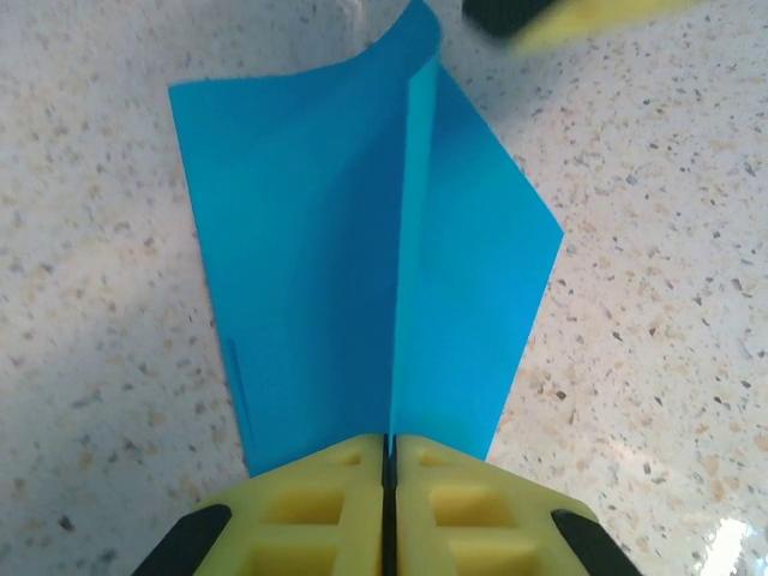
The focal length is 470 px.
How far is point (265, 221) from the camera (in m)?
0.132
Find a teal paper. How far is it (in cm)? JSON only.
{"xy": [379, 246], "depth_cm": 12.7}
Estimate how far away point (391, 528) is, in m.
0.067
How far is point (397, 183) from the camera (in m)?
0.136
